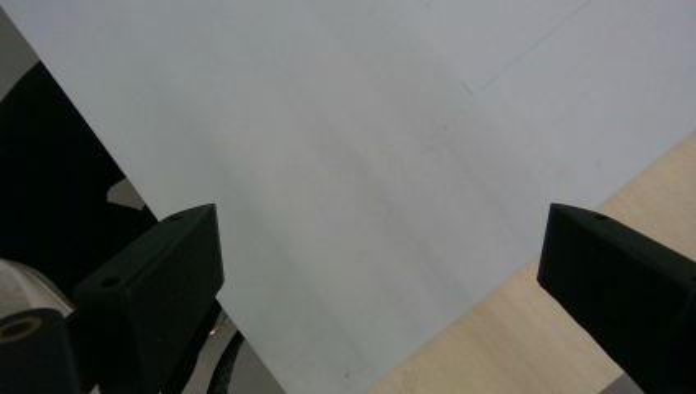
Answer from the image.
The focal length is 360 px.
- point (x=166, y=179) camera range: 346 mm.
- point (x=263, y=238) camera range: 338 mm.
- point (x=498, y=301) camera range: 333 mm.
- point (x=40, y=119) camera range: 471 mm.
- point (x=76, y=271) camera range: 482 mm.
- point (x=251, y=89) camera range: 350 mm.
